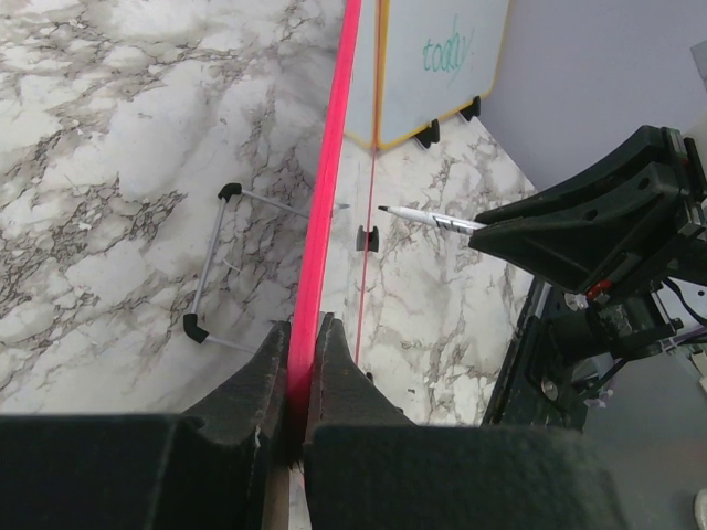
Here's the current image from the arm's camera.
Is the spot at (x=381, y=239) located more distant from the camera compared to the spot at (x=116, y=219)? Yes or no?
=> yes
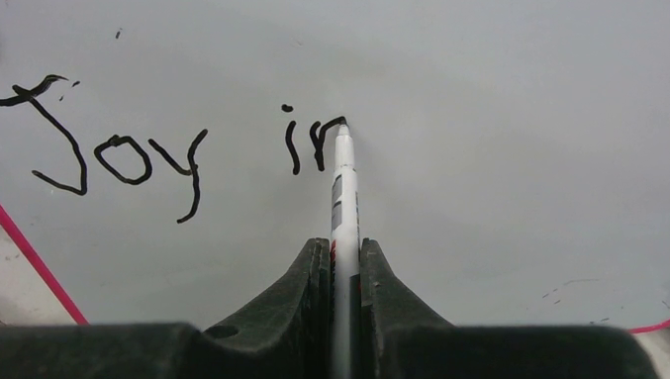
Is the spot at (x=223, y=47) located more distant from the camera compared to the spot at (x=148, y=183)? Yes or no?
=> no
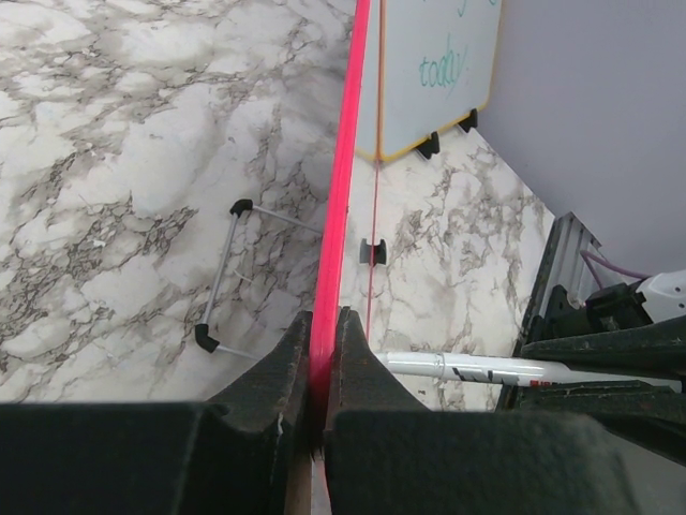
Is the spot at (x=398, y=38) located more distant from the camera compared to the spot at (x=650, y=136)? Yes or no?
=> no
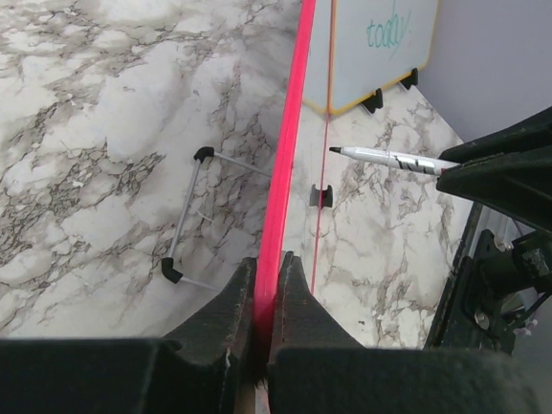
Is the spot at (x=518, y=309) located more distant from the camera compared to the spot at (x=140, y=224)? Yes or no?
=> yes
